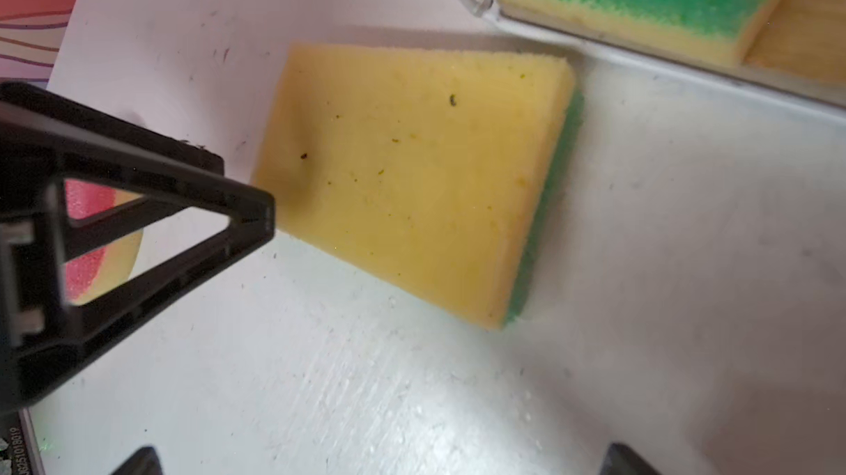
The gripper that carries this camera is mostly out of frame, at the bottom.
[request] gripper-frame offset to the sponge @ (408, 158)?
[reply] right by 9 millimetres; up by 30 millimetres; forward by 86 millimetres
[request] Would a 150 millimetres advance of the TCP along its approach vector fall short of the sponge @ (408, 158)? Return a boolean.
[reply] false
